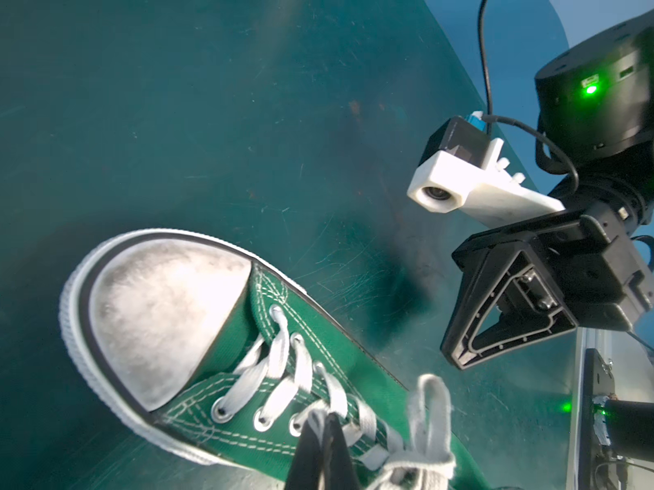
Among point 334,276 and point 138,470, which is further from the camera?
point 334,276

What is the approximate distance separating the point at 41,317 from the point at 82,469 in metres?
0.061

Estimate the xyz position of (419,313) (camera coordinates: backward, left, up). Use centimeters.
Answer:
(-23.8, -8.0, -5.7)

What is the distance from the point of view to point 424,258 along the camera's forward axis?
26.1cm

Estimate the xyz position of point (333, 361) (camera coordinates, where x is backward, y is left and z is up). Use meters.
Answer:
(-0.143, -0.003, -0.059)

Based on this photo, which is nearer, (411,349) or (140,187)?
(140,187)

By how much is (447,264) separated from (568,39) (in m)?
0.368

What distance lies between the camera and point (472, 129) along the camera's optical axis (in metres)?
0.181

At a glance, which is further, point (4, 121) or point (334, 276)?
point (334, 276)

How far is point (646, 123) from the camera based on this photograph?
6.93 inches

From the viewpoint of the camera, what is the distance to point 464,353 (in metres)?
0.178

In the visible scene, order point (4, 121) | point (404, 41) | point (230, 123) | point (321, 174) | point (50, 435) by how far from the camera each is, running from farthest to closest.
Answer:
point (404, 41) → point (321, 174) → point (230, 123) → point (4, 121) → point (50, 435)

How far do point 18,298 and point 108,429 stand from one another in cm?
6.4

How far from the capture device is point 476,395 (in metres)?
0.250

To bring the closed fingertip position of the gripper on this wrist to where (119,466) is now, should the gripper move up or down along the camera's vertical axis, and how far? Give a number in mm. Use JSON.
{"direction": "down", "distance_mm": 32}

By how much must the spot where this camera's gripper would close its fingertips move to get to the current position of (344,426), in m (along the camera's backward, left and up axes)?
(-0.035, -0.012, -0.023)

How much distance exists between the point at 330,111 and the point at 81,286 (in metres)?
0.214

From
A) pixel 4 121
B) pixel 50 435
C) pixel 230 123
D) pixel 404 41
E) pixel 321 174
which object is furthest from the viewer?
pixel 404 41

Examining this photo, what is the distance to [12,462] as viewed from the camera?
0.094 metres

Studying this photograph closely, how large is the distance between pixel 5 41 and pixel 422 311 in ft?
0.975

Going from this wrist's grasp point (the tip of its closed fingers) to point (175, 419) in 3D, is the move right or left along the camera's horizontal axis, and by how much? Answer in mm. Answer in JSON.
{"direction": "left", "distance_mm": 52}

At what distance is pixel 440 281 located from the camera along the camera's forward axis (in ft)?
0.871

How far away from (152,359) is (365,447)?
0.100 m

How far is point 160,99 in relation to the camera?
166mm

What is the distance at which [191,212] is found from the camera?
0.514 feet

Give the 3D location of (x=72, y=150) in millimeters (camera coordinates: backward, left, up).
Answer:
(-134, 125, 43)

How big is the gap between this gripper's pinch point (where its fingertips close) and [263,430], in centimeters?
3.2
